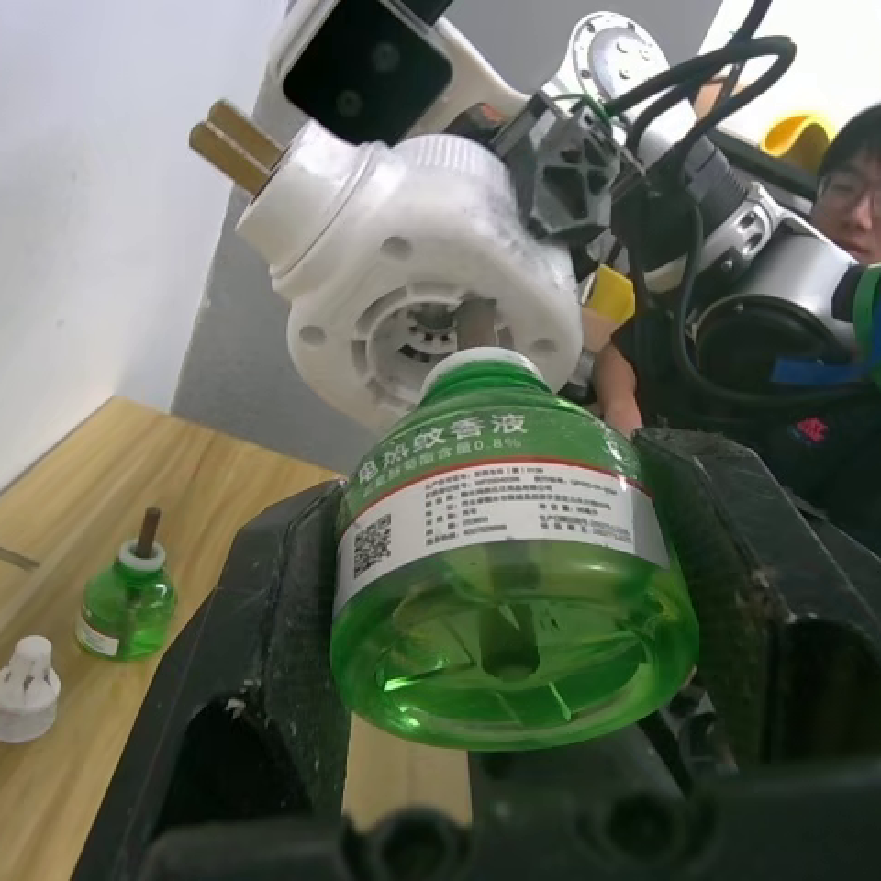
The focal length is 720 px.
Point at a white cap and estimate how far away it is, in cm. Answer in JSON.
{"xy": [22, 689], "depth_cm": 27.0}
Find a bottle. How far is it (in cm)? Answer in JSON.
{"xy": [507, 560], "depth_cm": 7.1}
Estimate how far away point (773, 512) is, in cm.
7.0
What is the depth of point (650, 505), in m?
0.08
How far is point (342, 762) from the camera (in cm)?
8.4
